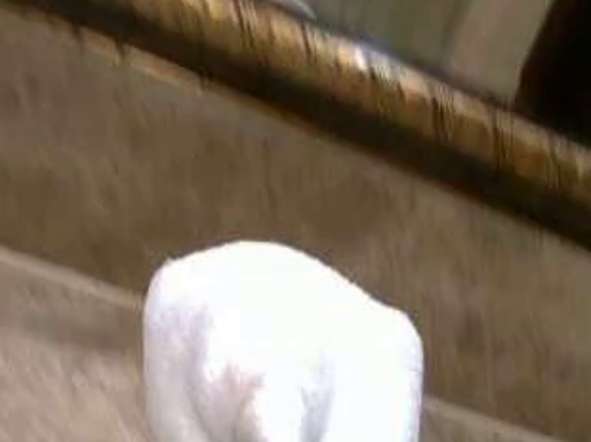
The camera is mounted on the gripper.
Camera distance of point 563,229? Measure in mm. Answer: Estimated at 412 millimetres.
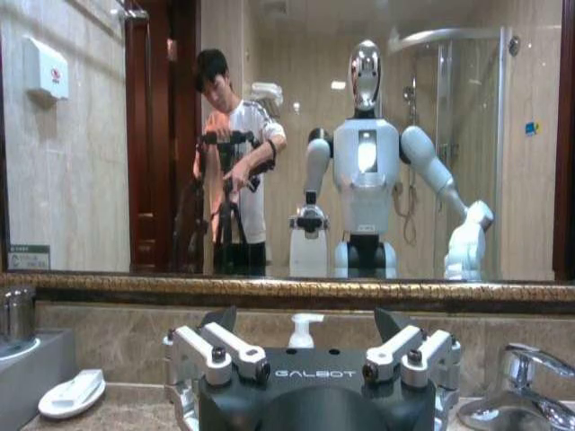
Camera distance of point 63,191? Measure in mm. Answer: Estimated at 878 millimetres.
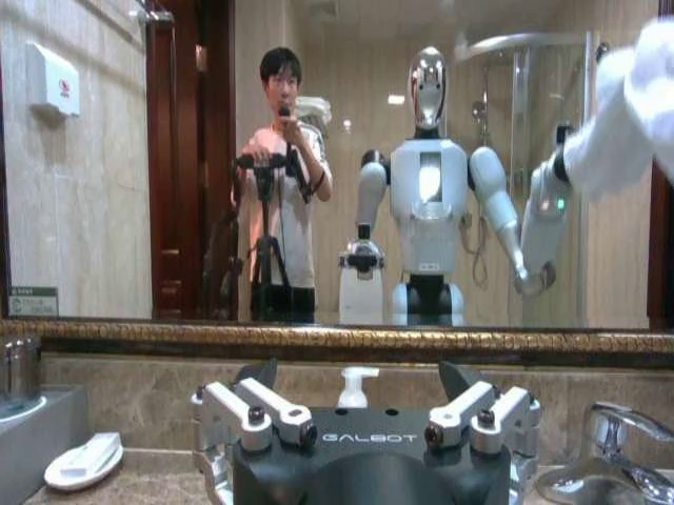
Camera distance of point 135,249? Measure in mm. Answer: Estimated at 1113 millimetres.
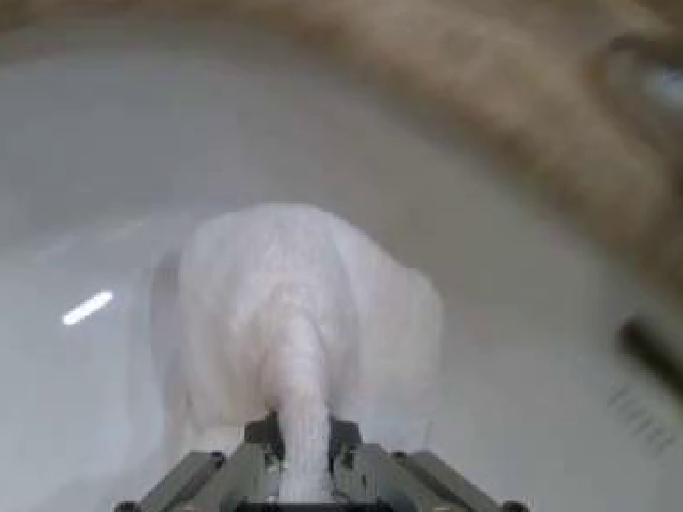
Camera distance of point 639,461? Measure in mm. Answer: Estimated at 264 millimetres.
